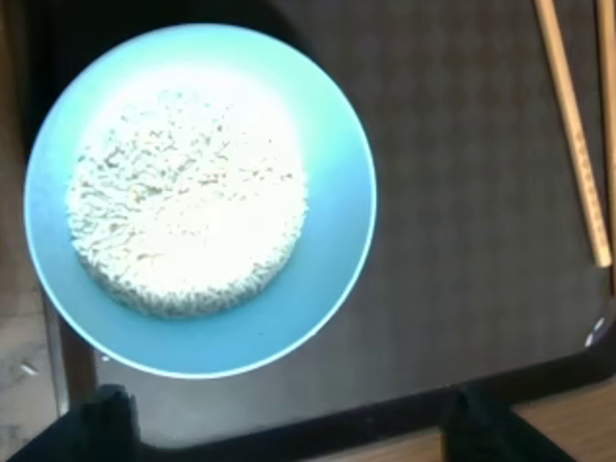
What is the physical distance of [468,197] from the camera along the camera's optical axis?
1.002ft

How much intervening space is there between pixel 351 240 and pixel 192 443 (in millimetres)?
115

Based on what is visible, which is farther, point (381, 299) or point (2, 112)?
point (381, 299)

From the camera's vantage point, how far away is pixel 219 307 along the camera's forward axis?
0.26 meters

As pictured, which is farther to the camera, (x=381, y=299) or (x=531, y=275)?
(x=531, y=275)

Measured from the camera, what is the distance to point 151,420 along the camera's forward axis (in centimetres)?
26.8

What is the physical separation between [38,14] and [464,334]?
0.24 m

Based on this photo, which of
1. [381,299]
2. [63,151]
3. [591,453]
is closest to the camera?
[63,151]

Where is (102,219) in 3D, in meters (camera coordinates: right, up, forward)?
(-0.078, 0.005, 0.236)

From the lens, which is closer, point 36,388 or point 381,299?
point 36,388

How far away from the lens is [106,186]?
0.24m

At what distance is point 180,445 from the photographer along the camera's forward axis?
273mm

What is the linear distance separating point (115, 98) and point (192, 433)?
14.4 cm

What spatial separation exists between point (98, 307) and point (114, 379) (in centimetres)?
4.6

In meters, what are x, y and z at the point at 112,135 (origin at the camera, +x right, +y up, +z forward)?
(-0.075, 0.037, 0.238)

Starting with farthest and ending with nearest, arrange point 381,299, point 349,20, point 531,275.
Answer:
point 531,275 → point 381,299 → point 349,20

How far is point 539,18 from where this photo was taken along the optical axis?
0.997 ft

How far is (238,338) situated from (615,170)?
0.21 metres

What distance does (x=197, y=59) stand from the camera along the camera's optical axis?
22.8 cm

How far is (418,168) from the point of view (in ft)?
0.96

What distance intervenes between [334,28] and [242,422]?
0.18 meters

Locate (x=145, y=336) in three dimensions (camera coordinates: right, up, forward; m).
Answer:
(-0.060, -0.038, 0.233)

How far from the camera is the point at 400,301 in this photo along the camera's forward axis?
301 mm
